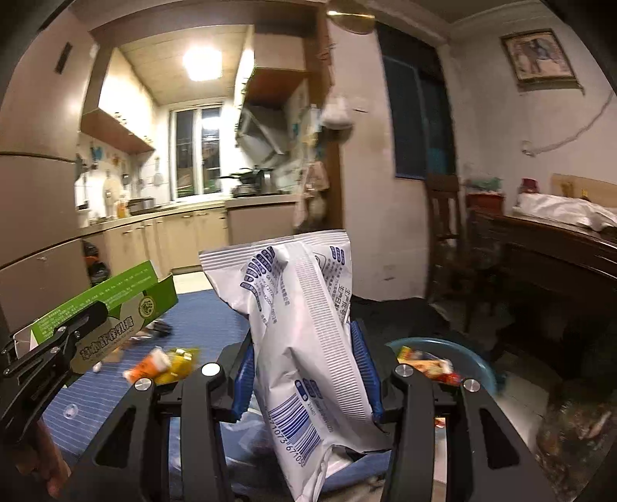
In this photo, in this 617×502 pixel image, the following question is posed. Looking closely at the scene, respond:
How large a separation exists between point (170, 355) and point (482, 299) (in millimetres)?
1788

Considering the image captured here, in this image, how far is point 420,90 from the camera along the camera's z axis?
1.280m

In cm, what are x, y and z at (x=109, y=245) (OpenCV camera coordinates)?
(-122.7, -11.5, 107.7)

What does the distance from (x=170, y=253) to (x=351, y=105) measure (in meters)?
2.503

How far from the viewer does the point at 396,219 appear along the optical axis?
1.317 m

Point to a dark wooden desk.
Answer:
(559, 251)

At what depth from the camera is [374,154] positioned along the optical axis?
1169 mm

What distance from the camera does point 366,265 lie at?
1312mm

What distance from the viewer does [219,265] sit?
10.9 cm

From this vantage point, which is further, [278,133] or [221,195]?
[221,195]

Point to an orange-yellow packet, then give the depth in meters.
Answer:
[162, 365], 0.293 meters

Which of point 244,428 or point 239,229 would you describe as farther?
point 239,229

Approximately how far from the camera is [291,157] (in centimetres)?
181.4

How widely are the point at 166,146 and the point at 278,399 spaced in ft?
11.319

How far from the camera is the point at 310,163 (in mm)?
1203

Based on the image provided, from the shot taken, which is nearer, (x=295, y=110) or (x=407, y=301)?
(x=407, y=301)

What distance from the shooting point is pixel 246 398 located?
7.5cm

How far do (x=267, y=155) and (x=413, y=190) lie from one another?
57.48 inches

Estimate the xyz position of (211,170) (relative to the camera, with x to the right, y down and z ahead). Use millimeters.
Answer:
(-1330, -1277, 2892)
